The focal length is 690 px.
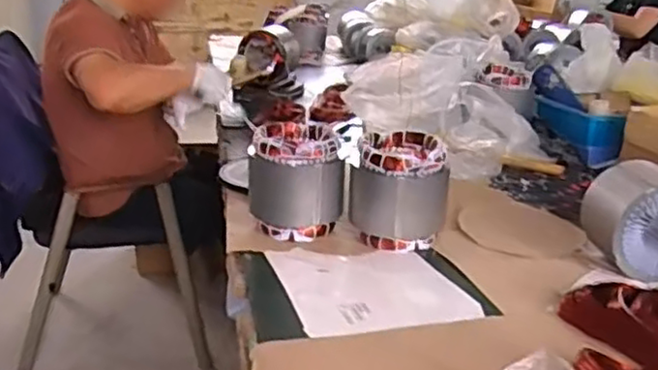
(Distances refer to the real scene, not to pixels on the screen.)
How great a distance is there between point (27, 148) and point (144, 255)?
793 mm

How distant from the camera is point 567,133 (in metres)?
1.761

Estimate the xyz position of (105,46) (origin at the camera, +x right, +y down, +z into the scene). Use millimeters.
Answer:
(-576, -356, 1775)

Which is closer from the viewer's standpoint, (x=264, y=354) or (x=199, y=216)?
(x=264, y=354)

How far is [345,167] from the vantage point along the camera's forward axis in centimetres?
113.4

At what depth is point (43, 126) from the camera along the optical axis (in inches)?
79.22

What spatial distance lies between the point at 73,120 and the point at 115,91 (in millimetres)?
258

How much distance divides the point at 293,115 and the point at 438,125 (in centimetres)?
50.1

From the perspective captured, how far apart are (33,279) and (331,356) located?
5.266 ft

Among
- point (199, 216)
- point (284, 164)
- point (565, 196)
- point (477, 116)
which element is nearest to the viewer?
point (284, 164)

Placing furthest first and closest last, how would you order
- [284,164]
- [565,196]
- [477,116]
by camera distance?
1. [477,116]
2. [565,196]
3. [284,164]

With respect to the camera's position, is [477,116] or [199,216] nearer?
[477,116]

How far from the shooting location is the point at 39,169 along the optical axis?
1.964 metres

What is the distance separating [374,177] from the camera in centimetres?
107.1

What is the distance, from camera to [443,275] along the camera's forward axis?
1030 mm

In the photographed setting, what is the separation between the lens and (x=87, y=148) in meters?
1.855

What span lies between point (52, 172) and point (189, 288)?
52.2cm

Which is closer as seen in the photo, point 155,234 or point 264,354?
point 264,354

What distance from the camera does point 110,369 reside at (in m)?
2.149

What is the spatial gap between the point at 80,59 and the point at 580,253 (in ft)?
3.969

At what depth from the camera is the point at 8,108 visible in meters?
1.854

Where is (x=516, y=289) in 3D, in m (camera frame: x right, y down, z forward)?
(0.273, 0.152, 1.001)

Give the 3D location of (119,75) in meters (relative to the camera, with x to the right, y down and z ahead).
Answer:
(-0.503, -0.264, 1.649)
